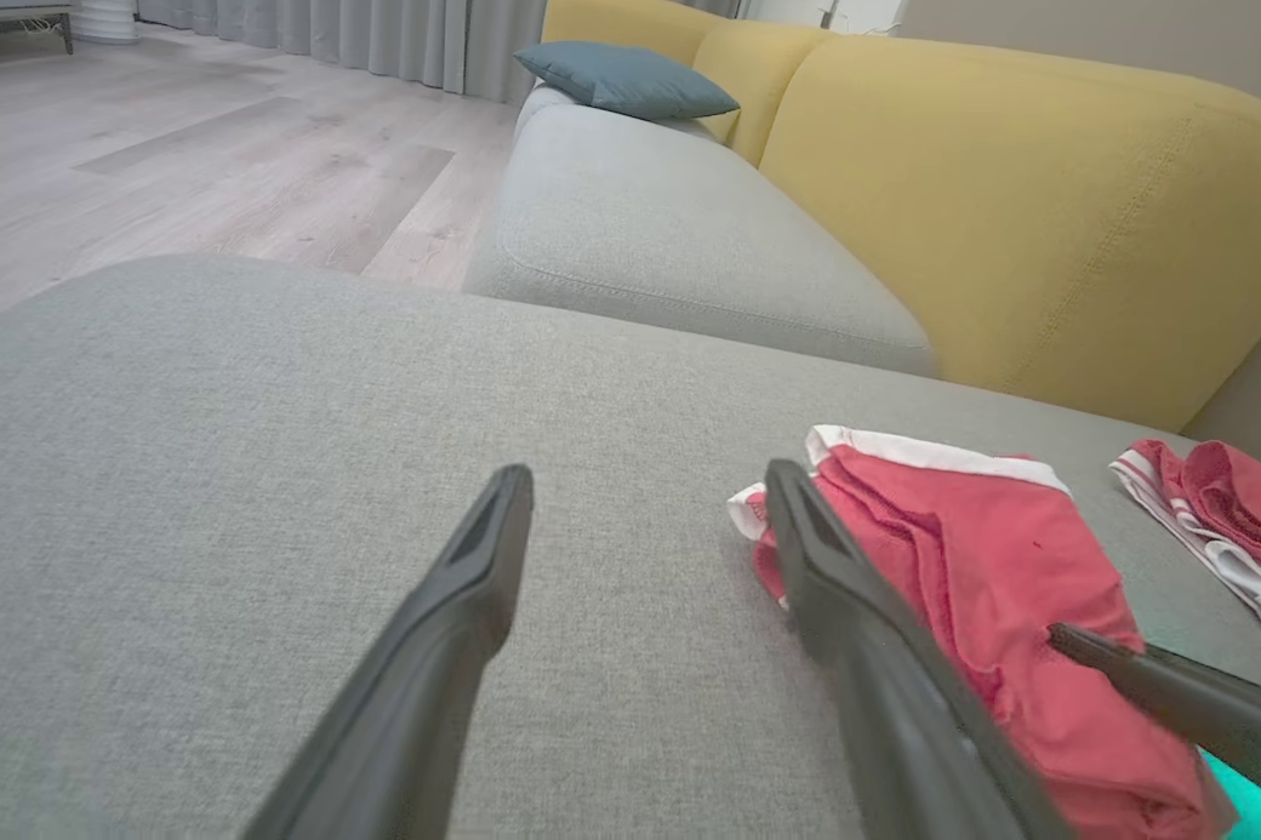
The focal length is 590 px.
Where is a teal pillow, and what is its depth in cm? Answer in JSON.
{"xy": [626, 80], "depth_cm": 154.6}
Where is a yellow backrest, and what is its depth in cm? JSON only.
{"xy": [1084, 205], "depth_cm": 60.7}
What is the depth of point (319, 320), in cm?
34.5
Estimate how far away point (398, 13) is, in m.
3.09
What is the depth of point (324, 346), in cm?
32.2
